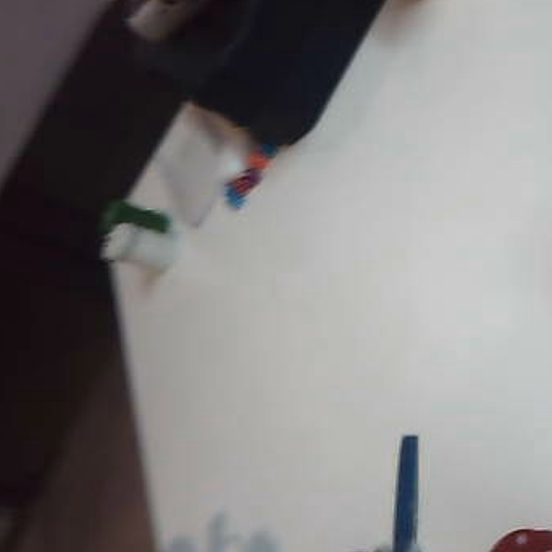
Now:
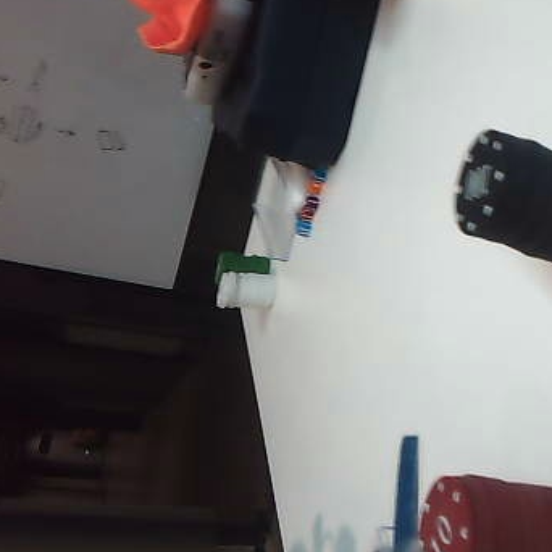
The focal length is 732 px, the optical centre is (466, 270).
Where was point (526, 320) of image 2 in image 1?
out of view
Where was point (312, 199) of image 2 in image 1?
[251, 172]
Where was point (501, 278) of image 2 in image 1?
[534, 321]
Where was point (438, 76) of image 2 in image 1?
[463, 95]
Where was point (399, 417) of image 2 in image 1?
[363, 434]
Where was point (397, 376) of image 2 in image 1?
[365, 391]
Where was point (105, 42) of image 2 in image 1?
out of view
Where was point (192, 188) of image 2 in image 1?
[36, 110]
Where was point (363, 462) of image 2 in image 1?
[300, 473]
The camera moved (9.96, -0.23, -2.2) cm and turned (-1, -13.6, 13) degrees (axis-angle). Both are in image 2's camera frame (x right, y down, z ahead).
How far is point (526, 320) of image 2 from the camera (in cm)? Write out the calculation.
In image 1: out of view, so can't triangulate
Depth ≈ 32.1 cm
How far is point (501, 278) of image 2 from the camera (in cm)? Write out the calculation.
In image 1: (534, 321)
Lens distortion: small
Without the rotation = (534, 321) rotated by (1, 13.6, -13) degrees = (724, 273)
Shift in x = 724 − 501 = 223 px
Pixels from centre = 724 − 466 = 258 px
Depth = (focal length × move right − pixels from centre × move ahead) ÷ shift = (732 × 9.96 − 258 × (-2.2)) ÷ 223 = (7290.72 − (-567.6)) ÷ 223 = 7858.32 ÷ 223 = 35.2 cm
